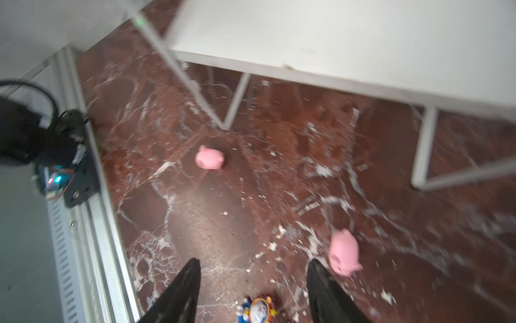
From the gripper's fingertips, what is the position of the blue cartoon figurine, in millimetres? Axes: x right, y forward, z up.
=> (8, 125, -119)
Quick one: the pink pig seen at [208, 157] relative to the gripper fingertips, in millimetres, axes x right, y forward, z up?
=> (-66, 190, 58)
